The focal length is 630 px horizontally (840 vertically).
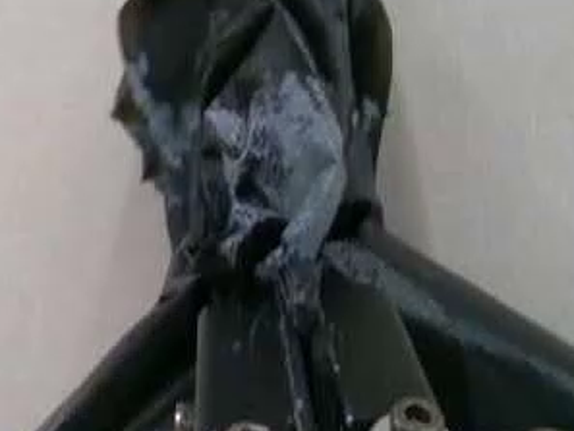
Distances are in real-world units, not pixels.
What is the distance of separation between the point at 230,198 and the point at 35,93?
0.091 metres

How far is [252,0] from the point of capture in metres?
0.127

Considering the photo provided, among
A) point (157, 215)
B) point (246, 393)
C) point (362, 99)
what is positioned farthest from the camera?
point (157, 215)

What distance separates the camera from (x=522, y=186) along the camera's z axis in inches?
6.14

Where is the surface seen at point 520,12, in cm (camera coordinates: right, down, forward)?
(5.3, -3.5, 15.4)

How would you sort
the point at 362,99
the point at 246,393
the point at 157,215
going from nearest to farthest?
the point at 246,393
the point at 362,99
the point at 157,215

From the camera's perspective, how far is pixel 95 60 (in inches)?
6.90

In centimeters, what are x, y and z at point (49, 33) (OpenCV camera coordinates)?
(-7.0, -4.0, 17.9)

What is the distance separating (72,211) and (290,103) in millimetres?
85

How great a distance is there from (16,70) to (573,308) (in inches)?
6.21

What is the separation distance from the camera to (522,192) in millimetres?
156

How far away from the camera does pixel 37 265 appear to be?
180mm

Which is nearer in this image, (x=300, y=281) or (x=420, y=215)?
(x=300, y=281)

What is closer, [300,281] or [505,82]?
[300,281]

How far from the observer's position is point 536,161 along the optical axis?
15.5 cm

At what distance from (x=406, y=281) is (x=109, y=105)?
0.312 ft

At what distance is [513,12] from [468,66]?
13 mm

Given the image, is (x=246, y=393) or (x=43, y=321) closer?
(x=246, y=393)

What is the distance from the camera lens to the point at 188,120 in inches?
5.09

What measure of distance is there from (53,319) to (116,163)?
0.041 meters

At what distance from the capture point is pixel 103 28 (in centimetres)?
17.5

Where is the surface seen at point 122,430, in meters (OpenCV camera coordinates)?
(-0.031, 0.031, 0.115)

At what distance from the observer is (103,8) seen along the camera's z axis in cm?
17.5
